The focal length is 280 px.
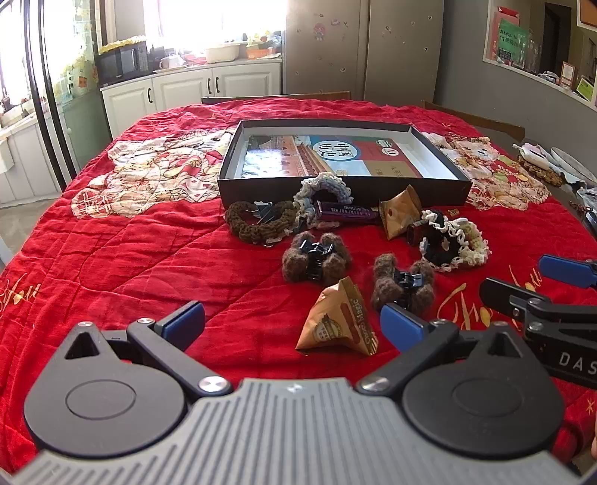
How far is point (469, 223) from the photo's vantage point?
0.265m

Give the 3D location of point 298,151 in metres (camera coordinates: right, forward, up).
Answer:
(0.005, 0.428, 0.136)

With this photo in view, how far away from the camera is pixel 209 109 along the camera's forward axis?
2.010ft

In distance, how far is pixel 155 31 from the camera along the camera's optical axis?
1572mm

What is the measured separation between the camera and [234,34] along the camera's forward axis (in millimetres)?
1703

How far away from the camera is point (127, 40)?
52.19 inches

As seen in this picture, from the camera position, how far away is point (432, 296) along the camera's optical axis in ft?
0.647

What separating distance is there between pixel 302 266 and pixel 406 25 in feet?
5.355

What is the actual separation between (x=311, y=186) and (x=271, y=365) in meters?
0.180

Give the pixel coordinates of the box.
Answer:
[231,164]

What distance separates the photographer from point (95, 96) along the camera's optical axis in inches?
61.95

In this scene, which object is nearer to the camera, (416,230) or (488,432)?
(488,432)

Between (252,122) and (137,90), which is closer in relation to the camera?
(252,122)

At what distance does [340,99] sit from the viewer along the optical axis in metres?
0.754

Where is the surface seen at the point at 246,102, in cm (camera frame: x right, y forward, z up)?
(-13.2, 67.5, 36.1)

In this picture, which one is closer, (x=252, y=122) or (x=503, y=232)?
(x=503, y=232)

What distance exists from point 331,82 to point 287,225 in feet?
4.587

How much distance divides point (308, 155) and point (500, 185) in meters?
0.351
